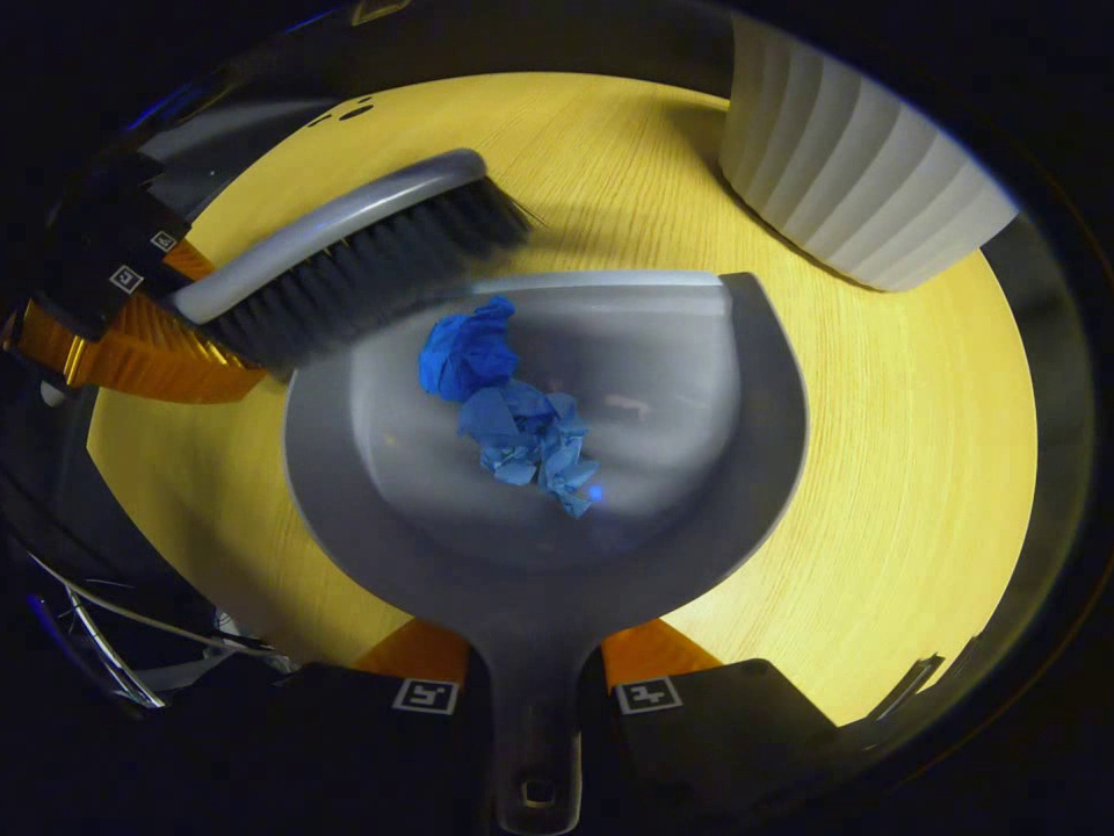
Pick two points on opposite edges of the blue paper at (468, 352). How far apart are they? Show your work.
Actual size ≈ 3.8 cm
Edge pixels: (419, 374), (505, 337)
Apparent size = √((505 - 419)² + (374 - 337)²) = 94 px
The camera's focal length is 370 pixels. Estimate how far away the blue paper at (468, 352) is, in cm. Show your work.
Depth = focal length × actual size / apparent size = 370 × 3.8 / 94 = 15.0 cm
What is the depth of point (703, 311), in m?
0.137
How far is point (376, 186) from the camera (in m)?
0.082
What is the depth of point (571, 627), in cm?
9.7
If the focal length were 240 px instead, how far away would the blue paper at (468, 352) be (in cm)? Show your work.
Depth = focal length × actual size / apparent size = 240 × 3.8 / 94 = 9.7 cm
